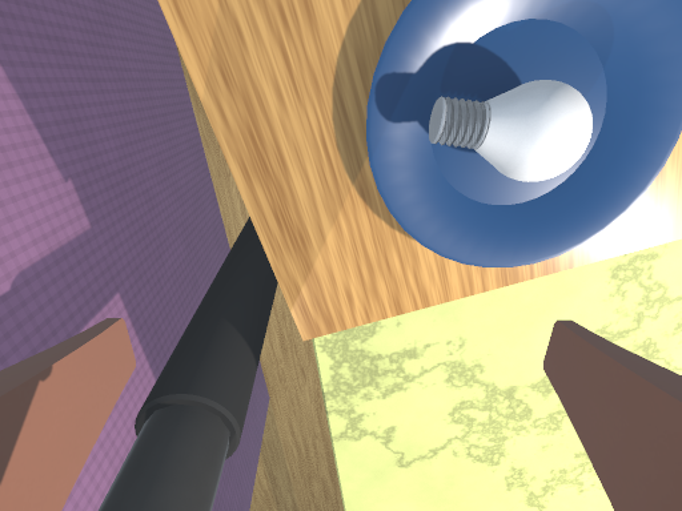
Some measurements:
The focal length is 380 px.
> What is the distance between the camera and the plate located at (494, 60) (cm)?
23.1
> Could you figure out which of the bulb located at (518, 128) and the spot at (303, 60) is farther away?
spot at (303, 60)
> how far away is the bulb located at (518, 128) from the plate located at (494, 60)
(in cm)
6.1
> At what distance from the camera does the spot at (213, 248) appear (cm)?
113.0
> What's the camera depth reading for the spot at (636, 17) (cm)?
21.7
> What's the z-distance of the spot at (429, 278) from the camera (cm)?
29.6
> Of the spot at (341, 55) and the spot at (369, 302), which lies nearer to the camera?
spot at (341, 55)
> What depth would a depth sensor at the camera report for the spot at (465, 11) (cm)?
21.4
